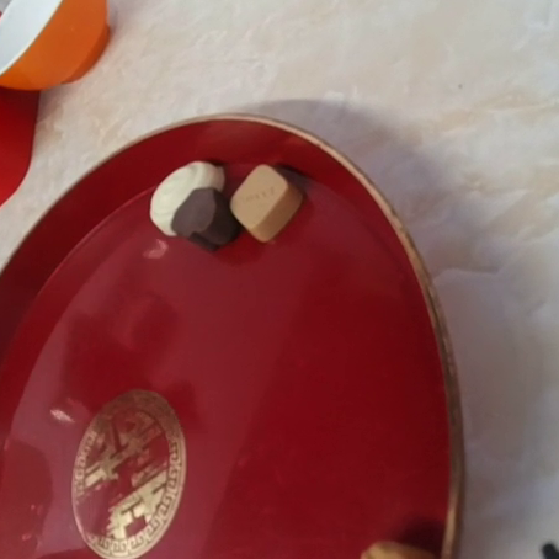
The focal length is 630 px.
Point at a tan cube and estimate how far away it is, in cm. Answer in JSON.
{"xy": [266, 201], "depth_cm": 23.9}
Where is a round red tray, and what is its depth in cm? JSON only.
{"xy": [156, 398], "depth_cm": 24.8}
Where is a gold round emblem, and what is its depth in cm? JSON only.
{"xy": [129, 466], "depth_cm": 24.2}
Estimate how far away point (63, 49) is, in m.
0.39
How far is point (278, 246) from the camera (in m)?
0.24
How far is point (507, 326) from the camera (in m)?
0.18
